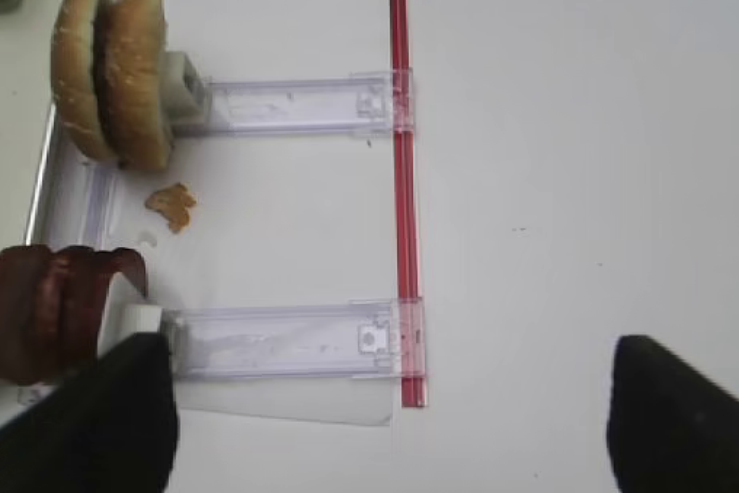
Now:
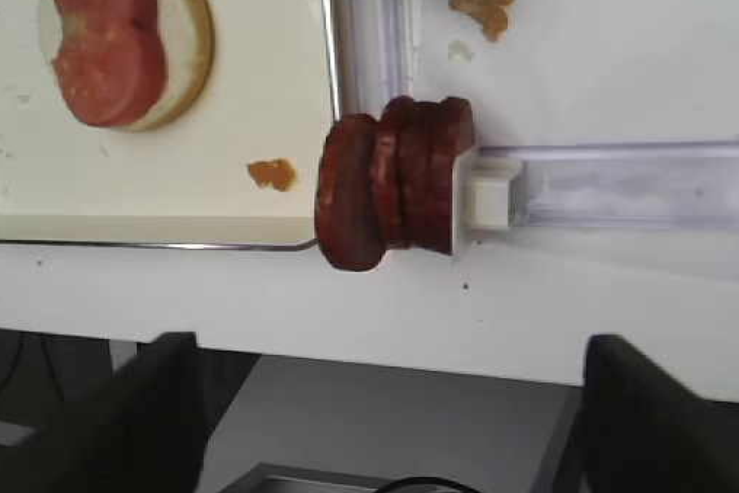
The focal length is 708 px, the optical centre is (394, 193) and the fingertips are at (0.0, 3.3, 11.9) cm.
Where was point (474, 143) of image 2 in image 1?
[145, 296]
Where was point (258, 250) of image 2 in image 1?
out of view
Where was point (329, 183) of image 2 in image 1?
out of view
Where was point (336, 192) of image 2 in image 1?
[0, 282]
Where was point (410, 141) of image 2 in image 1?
[81, 267]
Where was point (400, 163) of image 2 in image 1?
[68, 282]
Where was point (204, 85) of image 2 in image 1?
out of view
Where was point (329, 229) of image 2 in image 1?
out of view
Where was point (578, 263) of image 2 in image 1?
[223, 416]
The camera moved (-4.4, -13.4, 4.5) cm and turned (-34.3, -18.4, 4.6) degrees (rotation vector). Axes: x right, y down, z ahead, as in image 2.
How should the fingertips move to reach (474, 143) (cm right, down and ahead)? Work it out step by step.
Same point in image 1: (145, 296)
Lens distortion: small
Corrected for the turn = (145, 296) rotated by (34.3, 18.4, -4.6) degrees = (368, -137)
Shift in y = -137 - 143 = -280 px
Pixels from centre = -137 - 193 = -330 px
Depth = (focal length * move down - pixels from centre * move ahead) / shift = (708 * (-13.4) - (-330) * 4.5) / (-280) = (-9487.2 - (-1485)) / (-280) = -8002.2 / (-280) = 28.6 cm
Right of the camera = (x - centre x) * depth / focal length = (474 - 394) * 28.6 / 708 = 3.2 cm
Down from the camera = (y - centre y) * depth / focal length = (143 - 193) * 28.6 / 708 = -2.0 cm
Offset = (right, down, depth) - fingertips = (3.2, -2.0, 28.6) - (0.0, 3.3, 11.9) = (3.2, -5.3, 16.7) cm
Would the fingertips close on that exact spot? no
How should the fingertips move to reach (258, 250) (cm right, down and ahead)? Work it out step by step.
Same point in image 1: out of view, so can't triangulate
Depth ≈ 32.2 cm
Right of the camera = (x - centre x) * depth / focal length = (258 - 394) * 32.2 / 708 = -6.2 cm
Down from the camera = (y - centre y) * depth / focal length = (250 - 193) * 32.2 / 708 = 2.6 cm
Offset = (right, down, depth) - fingertips = (-6.2, 2.6, 32.2) - (0.0, 3.3, 11.9) = (-6.2, -0.7, 20.3) cm
Would the fingertips close on that exact spot? no
